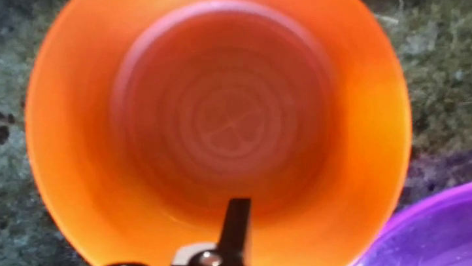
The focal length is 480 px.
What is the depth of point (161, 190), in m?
0.20
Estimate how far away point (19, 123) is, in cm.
19.2
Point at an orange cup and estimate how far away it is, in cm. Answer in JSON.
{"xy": [218, 94], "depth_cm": 19.1}
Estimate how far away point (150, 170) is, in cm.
19.6
